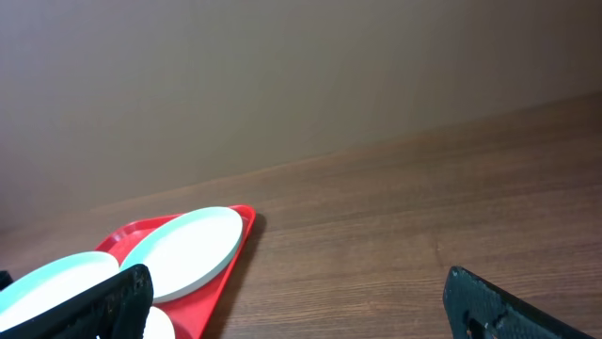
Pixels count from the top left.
Which sideways direction, as seen in the image, moves the gripper away from the white plate at <186, 250>? Answer: right
Would you say the red tray at <189, 310> sits to the left of the claw? Answer: Yes
Tell me whether the red tray at <189, 310> needs to go down or up in the image to reach the white plate at <186, 250>. Answer: up
